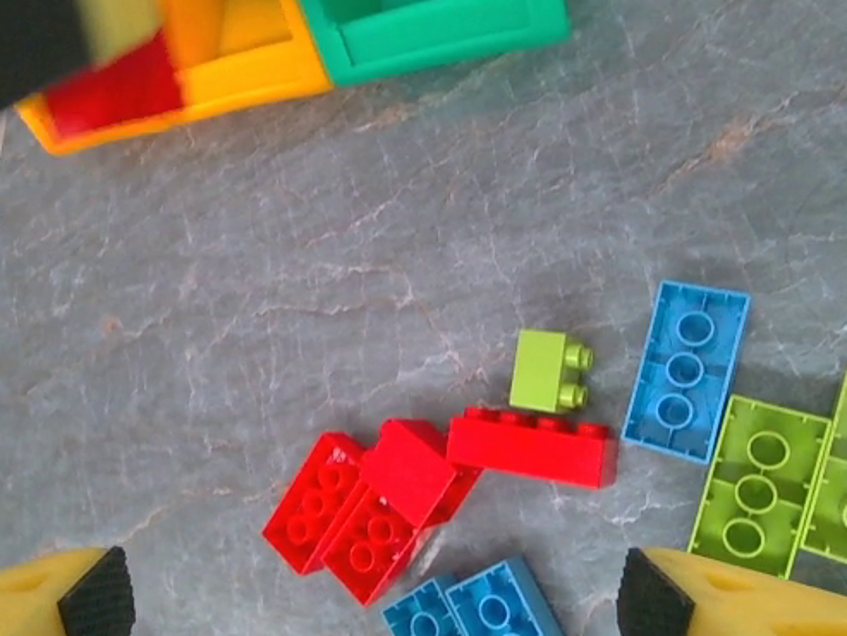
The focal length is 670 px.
Query: Is the hand placed to the left of the blue lego near [694, 336]?
1. Yes
2. No
Result: 1
Query: Which side is the chunky red block near [511, 442] on compared to the blue lego near [694, 336] in the image, right or left?
1. right
2. left
Result: 2
Query: Up or down: where is the blue lego near [694, 336] in the image relative to the chunky red block near [511, 442]?
1. up
2. down
Result: 1
